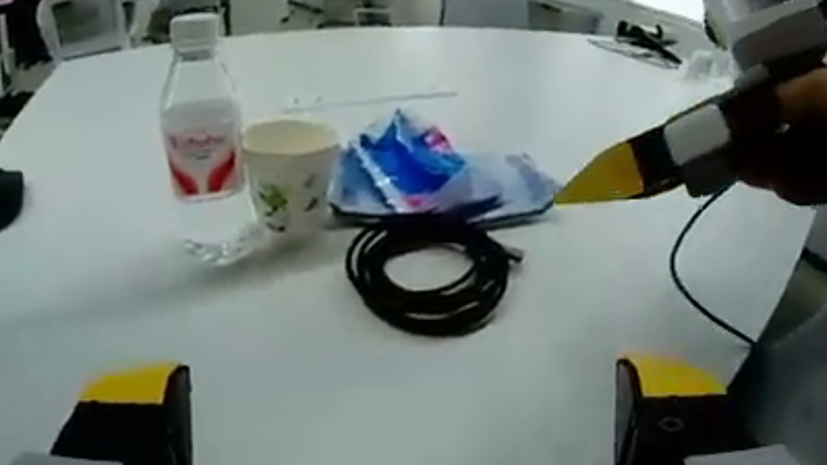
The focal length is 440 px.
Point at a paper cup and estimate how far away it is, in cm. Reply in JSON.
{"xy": [289, 154], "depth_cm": 28.9}
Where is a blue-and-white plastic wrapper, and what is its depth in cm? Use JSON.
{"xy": [398, 167], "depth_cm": 41.2}
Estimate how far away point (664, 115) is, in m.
0.765
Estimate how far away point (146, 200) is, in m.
0.362
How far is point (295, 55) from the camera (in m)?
0.871
